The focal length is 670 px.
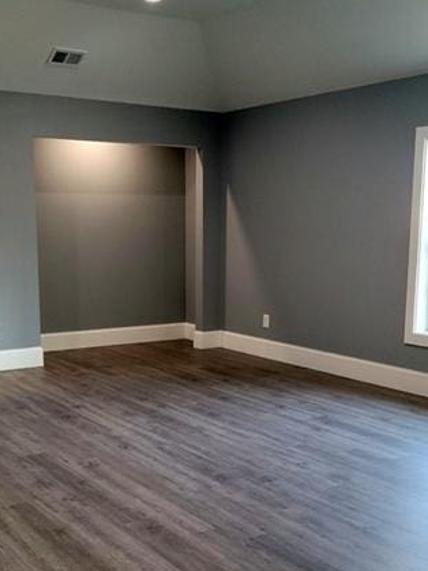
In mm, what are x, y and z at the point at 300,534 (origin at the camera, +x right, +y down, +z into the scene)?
(393, 1131, 2967)

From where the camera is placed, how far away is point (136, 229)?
770 centimetres

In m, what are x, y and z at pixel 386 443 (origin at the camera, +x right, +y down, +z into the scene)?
(1.10, 1.01, 4.25)

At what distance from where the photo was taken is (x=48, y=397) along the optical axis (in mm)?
5290

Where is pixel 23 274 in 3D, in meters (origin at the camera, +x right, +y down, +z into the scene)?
(-1.79, -0.10, 6.24)

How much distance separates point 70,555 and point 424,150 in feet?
13.3

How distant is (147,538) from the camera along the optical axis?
9.49 feet

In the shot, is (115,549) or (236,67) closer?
(115,549)

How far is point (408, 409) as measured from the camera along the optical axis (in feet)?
16.5

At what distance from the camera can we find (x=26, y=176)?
6218 millimetres

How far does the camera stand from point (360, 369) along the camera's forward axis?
5.91 meters

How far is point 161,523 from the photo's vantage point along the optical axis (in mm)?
3050

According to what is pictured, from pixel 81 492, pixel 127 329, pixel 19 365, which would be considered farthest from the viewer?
pixel 127 329

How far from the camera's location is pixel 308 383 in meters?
5.84

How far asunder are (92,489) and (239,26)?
3.99m

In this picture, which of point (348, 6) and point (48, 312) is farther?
point (48, 312)

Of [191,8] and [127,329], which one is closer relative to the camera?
[191,8]

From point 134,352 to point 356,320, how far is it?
2516 mm

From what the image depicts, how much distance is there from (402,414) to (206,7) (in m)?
3.42

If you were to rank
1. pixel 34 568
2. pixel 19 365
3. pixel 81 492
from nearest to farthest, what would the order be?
1. pixel 34 568
2. pixel 81 492
3. pixel 19 365

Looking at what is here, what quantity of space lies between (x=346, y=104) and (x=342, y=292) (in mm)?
1616

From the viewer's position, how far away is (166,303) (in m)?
7.96

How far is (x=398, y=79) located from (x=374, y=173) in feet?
2.42
